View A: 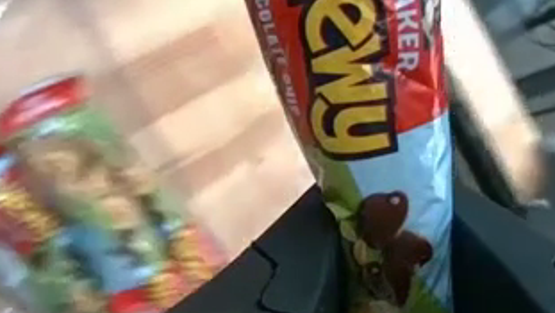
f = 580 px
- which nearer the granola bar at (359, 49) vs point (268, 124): The granola bar at (359, 49).
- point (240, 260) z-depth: 73 mm.
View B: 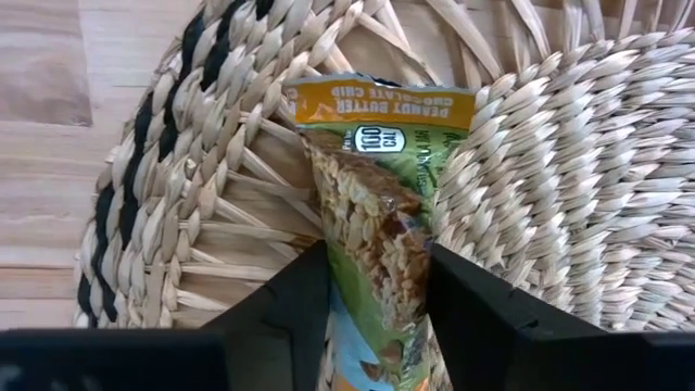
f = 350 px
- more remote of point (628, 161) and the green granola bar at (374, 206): Point (628, 161).
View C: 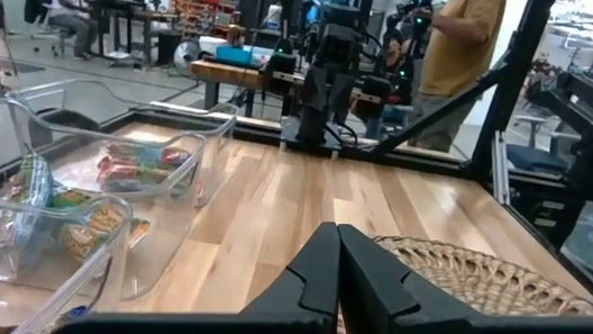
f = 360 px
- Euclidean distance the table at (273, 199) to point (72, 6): 5244 mm.
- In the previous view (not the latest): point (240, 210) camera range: 101 mm.
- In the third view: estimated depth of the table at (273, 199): 529 mm.
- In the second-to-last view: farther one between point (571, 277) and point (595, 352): Point (571, 277).
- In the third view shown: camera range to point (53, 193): 357 mm.
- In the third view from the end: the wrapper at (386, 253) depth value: 79 mm.
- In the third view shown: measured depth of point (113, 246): 246 mm.
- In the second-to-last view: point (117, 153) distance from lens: 94 mm.
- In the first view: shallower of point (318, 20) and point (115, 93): Point (318, 20).
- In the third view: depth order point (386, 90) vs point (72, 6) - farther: Point (72, 6).
